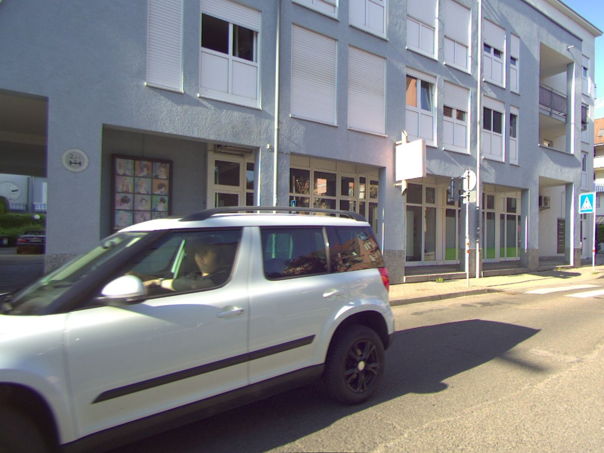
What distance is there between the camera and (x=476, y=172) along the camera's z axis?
1296cm

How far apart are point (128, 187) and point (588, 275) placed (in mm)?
16395

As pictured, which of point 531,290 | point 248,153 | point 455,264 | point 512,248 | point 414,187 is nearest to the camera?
point 248,153

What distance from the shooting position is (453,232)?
585 inches

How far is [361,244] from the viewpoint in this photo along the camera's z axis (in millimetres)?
3523

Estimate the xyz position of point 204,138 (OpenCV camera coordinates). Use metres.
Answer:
(-2.10, -1.82, 8.20)

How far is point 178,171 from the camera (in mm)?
9575

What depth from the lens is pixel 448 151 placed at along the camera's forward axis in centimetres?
1234

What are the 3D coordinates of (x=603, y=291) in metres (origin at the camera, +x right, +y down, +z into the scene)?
(8.42, 1.74, 9.81)

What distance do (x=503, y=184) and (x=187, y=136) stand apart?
39.3 feet

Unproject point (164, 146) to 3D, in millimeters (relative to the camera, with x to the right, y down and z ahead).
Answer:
(-3362, -1885, 9414)

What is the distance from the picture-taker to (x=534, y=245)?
1518 cm

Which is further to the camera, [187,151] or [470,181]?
[470,181]

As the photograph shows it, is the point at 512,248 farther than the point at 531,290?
Yes

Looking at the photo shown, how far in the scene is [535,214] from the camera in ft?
50.2

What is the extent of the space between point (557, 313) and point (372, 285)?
18.8 feet

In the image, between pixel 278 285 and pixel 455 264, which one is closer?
pixel 278 285

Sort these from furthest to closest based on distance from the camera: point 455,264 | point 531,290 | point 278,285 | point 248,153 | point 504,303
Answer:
point 455,264
point 531,290
point 248,153
point 504,303
point 278,285

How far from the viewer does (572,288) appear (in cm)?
1054

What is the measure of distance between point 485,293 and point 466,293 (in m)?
0.62

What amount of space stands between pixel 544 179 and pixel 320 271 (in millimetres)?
17651

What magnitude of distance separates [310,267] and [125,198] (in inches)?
284

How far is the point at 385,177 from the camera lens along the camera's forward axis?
10882mm
